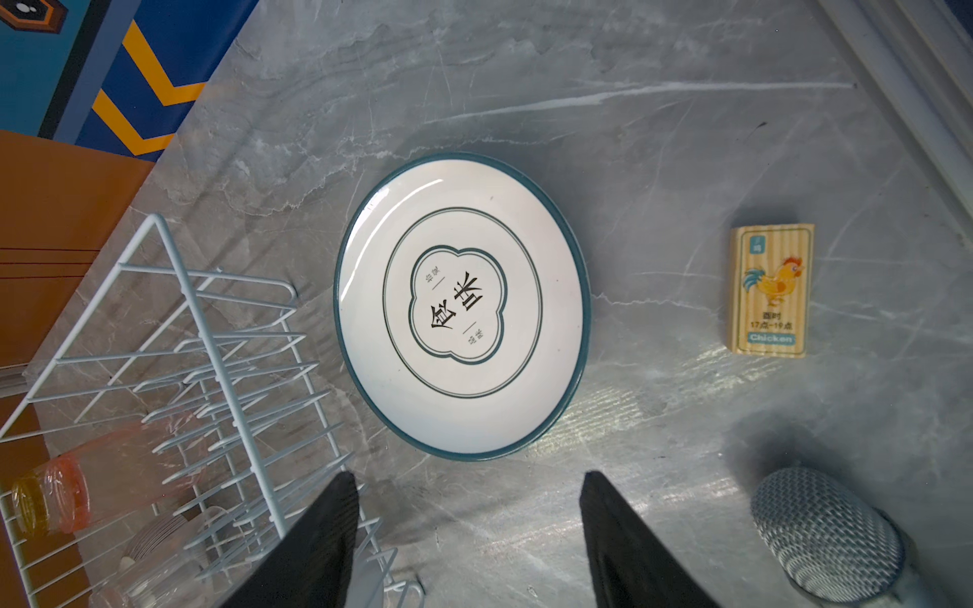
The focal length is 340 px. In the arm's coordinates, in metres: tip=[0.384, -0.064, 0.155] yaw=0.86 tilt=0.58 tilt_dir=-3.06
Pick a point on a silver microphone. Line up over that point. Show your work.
Silver microphone: pixel (843, 552)
Where the gripper would land: (552, 375)
Error right in the picture ≈ 0.120 m
Error up in the picture ≈ -0.051 m
Picture right, in the arm's axes = (cos(yaw), sin(yaw)) = (cos(0.86), sin(0.86)) = (0.652, 0.758)
Picture up, in the arm's axes = (-sin(yaw), cos(yaw)) = (-0.758, 0.652)
Move = error right · picture right + error up · picture up = 0.120 · (0.652, 0.758) + (-0.051) · (-0.758, 0.652) = (0.117, 0.058) m
Goal = tip + move = (0.384, -0.064) + (0.117, 0.058) = (0.501, -0.006) m
Length of the move = √(0.117² + 0.058²) = 0.131 m
Lined up before moving (within 0.02 m)? 0.131 ≥ 0.02, so no
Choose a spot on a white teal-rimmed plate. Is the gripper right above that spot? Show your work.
White teal-rimmed plate: pixel (464, 305)
Where the gripper would land: (552, 375)
Error right in the picture ≈ -0.058 m
Error up in the picture ≈ 0.034 m
Picture right, in the arm's axes = (cos(yaw), sin(yaw)) = (cos(0.86), sin(0.86)) = (0.652, 0.758)
Picture up, in the arm's axes = (-sin(yaw), cos(yaw)) = (-0.758, 0.652)
Move = error right · picture right + error up · picture up = -0.058 · (0.652, 0.758) + 0.034 · (-0.758, 0.652) = (-0.064, -0.022) m
Goal = tip + move = (0.384, -0.064) + (-0.064, -0.022) = (0.320, -0.086) m
Length of the move = √((-0.064)² + (-0.022)²) = 0.068 m
Lined up (within 0.02 m)? 0.068 ≥ 0.02, so no
